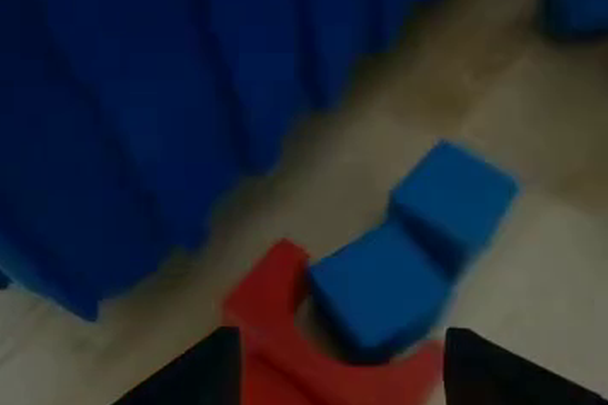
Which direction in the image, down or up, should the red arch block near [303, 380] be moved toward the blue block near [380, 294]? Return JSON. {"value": "up"}
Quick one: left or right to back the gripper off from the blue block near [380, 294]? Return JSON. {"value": "left"}
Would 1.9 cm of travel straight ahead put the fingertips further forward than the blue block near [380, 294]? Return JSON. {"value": false}
